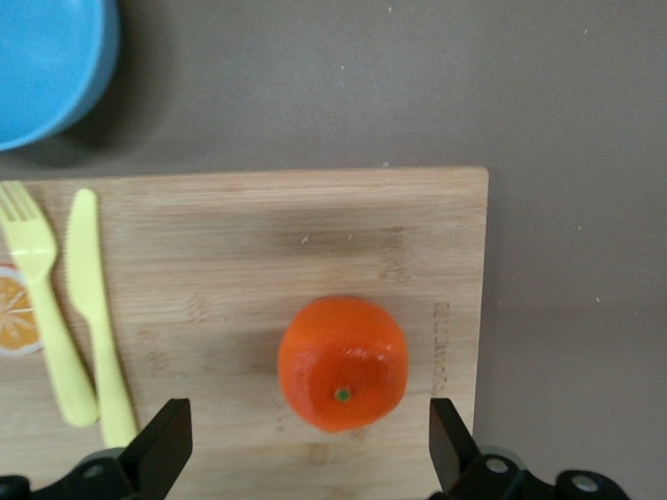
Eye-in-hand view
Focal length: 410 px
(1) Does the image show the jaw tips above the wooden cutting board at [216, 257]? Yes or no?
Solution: No
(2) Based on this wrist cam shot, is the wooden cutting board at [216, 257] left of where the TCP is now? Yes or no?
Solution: Yes
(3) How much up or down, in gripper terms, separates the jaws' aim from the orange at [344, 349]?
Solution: 0.010 m up
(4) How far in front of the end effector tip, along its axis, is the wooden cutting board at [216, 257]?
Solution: About 0.085 m
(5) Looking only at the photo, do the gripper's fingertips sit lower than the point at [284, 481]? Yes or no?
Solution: No
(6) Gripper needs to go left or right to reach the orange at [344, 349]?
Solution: Right
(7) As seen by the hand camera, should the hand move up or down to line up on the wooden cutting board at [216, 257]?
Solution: Up
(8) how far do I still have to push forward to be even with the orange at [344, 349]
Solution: About 0.043 m
